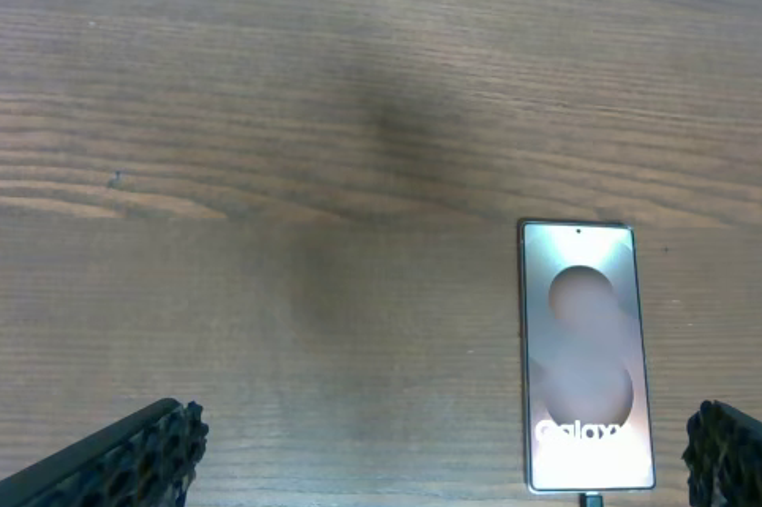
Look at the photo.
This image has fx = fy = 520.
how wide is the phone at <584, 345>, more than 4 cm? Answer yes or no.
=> yes
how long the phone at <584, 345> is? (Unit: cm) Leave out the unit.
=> 16.2
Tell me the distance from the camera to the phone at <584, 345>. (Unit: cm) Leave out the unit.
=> 31.7
